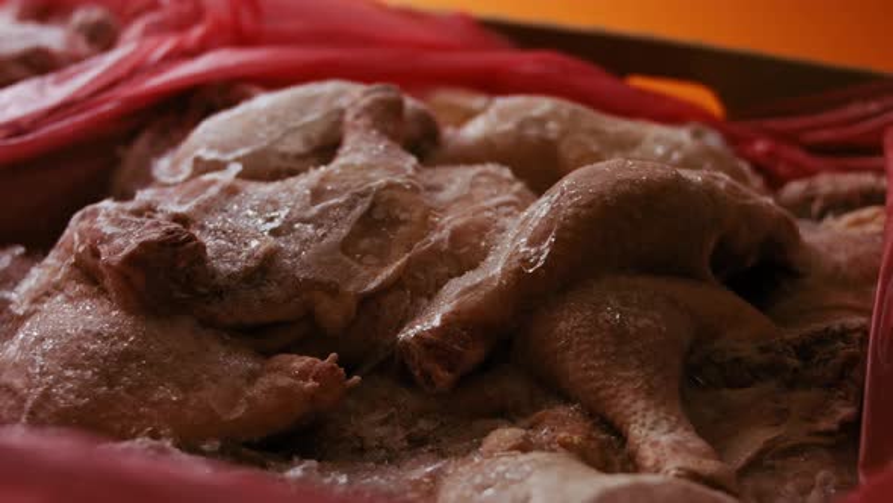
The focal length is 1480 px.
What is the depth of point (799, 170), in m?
0.911
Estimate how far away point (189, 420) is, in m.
0.611
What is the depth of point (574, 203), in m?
0.648
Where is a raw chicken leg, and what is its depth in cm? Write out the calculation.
Position in the image: (595, 249)
Opposite edges: (398, 340), (756, 194)
Apparent size = sqrt((756 - 398)^2 + (340 - 194)^2) = 387 px
Actual size: about 17.0 cm
Depth = focal length * actual size / apparent size = 1480 * 17.0 / 387 = 65.0 cm
